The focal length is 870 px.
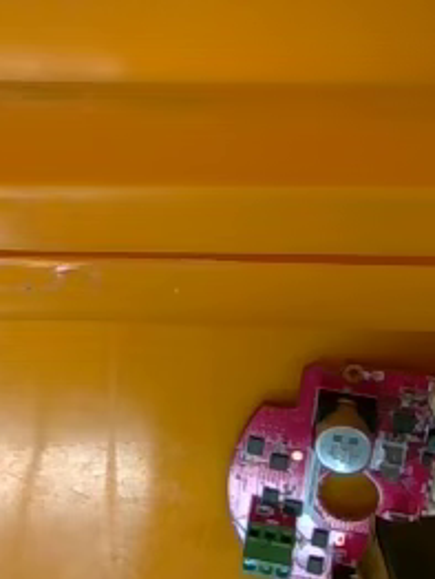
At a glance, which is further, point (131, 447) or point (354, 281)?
point (131, 447)

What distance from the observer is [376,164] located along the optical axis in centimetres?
18.7

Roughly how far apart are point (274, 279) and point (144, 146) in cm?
4.2

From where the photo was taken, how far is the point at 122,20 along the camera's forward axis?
0.22m

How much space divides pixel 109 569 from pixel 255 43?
0.18m

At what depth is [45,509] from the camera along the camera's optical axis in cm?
29.1

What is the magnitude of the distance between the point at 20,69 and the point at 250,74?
62 millimetres

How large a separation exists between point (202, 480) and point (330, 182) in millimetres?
138

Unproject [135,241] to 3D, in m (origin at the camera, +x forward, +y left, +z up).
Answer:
(0.180, 0.017, 0.010)

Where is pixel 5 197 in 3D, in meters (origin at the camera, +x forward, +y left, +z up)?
(0.175, 0.043, 0.019)

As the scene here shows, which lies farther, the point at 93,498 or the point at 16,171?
the point at 93,498

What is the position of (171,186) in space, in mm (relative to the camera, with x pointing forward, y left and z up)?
(176, 9, 21)

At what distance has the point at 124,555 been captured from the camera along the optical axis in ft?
0.98

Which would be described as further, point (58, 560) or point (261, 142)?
point (58, 560)

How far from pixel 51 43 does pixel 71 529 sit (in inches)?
6.25

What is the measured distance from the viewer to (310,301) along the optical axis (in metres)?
0.19

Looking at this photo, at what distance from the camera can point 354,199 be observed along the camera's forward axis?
0.580ft

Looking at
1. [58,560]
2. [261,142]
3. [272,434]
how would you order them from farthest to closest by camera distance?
1. [58,560]
2. [272,434]
3. [261,142]

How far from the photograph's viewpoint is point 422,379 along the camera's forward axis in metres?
0.26

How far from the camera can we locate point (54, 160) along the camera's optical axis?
0.613 ft

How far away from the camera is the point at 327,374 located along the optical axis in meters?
0.26

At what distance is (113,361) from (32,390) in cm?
2.7

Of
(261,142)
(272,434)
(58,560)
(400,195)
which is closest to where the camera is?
(400,195)
